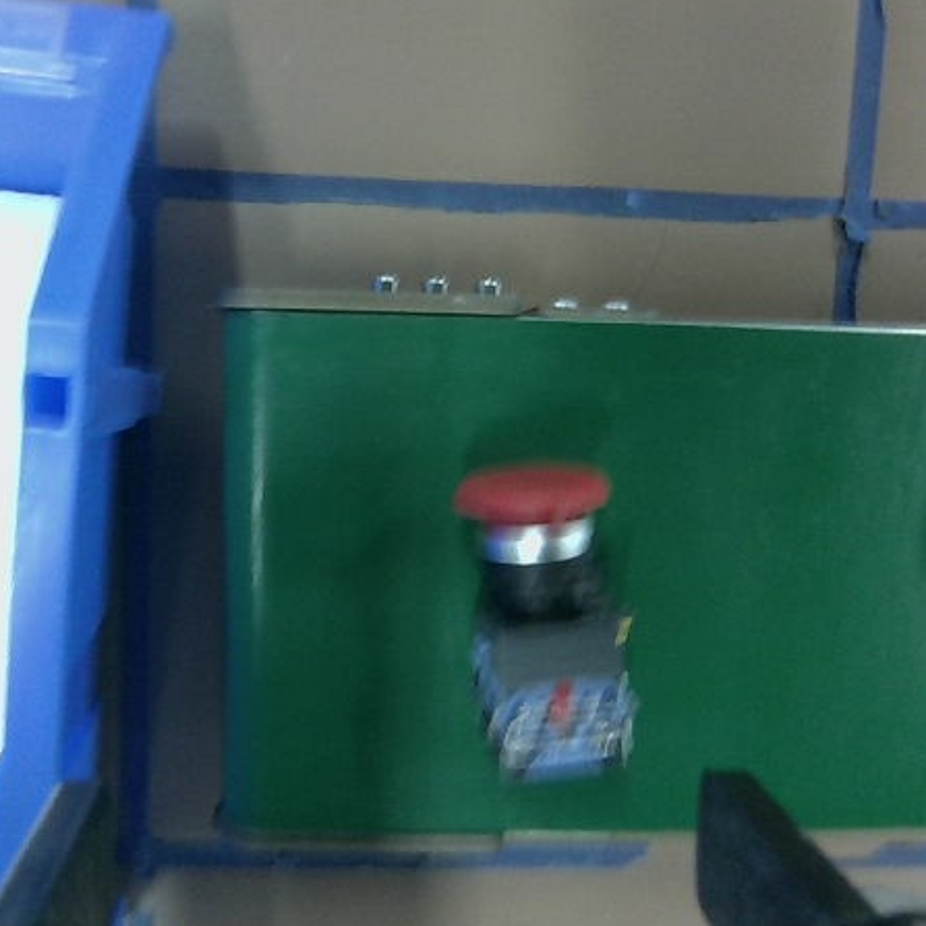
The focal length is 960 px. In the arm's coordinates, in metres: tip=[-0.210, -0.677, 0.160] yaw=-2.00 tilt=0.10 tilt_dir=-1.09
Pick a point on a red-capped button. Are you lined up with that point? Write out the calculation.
Red-capped button: at (516, 494)
Going straight down, the gripper lands at: (346, 655)
Error right in the image ≈ 0.044 m
Error up in the image ≈ 0.045 m
Image right, in the arm's axes = (cos(yaw), sin(yaw)) = (cos(-2.00), sin(-2.00)) = (-0.416, -0.909)
Image up, in the arm's axes = (-sin(yaw), cos(yaw)) = (0.909, -0.416)
Move = error right · image right + error up · image up = 0.044 · (-0.416, -0.909) + 0.045 · (0.909, -0.416) = (0.023, -0.059) m
Goal = tip + move = (-0.210, -0.677) + (0.023, -0.059) = (-0.187, -0.736) m
Distance to move = √(0.023² + (-0.059)²) = 0.063 m
Lined up (within 0.02 m)? 0.063 ≥ 0.02, so no
